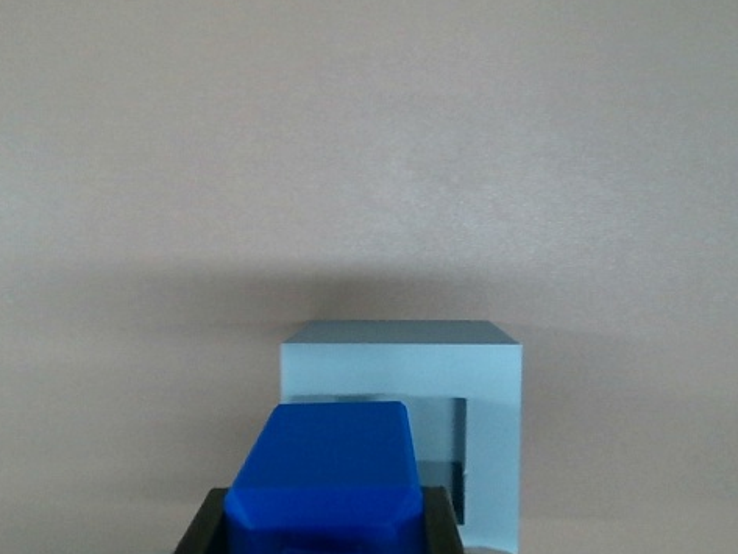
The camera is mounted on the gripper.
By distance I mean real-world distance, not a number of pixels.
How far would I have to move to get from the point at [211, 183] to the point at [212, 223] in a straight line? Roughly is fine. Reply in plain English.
From the point at [211, 183] to the point at [212, 223] it is 20 mm.

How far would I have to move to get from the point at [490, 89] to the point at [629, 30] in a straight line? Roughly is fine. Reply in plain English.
From the point at [490, 89] to the point at [629, 30] it is 73 mm.

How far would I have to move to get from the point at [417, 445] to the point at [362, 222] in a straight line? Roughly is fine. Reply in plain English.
From the point at [417, 445] to the point at [362, 222] it is 120 mm.

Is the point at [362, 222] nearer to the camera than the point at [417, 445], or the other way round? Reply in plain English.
Between the point at [417, 445] and the point at [362, 222], the one more in the foreground is the point at [417, 445].

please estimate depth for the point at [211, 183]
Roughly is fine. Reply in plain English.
The estimated depth of the point at [211, 183] from the camera is 306 mm.

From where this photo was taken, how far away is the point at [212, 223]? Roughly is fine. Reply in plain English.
From where the picture was taken, the point at [212, 223] is about 307 mm away.

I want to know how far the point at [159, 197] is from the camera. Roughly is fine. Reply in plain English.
The camera sees the point at [159, 197] at a depth of 307 mm.

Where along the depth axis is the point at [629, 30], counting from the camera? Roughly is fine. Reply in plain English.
In this image, the depth of the point at [629, 30] is roughly 296 mm.

